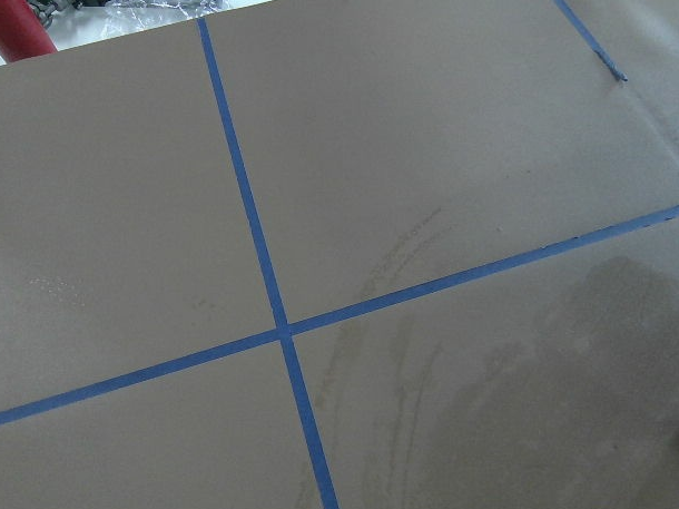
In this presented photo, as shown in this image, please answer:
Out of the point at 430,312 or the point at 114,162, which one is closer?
the point at 430,312

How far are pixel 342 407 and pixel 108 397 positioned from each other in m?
0.182

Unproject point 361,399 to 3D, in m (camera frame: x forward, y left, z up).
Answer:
(0.395, -0.017, -0.110)

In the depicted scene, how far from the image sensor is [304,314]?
0.428 m

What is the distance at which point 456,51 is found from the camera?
55.9 centimetres

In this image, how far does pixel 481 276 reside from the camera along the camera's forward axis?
0.437 m

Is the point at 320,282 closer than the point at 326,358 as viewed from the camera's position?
No

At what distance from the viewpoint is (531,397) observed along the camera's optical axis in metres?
0.391

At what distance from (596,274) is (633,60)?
0.265 meters

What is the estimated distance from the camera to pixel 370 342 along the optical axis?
0.415m

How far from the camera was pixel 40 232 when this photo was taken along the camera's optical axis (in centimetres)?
47.5

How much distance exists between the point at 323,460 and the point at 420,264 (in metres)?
0.176

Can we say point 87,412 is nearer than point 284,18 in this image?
Yes

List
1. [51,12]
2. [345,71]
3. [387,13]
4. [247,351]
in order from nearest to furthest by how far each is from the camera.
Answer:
1. [247,351]
2. [345,71]
3. [387,13]
4. [51,12]

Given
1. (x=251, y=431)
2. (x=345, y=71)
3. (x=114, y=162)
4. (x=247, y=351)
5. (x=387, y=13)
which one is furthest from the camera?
(x=387, y=13)

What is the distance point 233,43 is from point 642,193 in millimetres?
447

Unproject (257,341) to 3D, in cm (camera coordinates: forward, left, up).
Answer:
(41.9, 6.6, -7.0)

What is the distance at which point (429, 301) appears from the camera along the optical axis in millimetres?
429

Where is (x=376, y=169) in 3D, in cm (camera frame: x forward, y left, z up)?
(49.2, -3.5, 8.1)

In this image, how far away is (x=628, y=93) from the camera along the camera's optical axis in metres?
0.523

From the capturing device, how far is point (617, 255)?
441 millimetres

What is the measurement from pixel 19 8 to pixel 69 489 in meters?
0.575
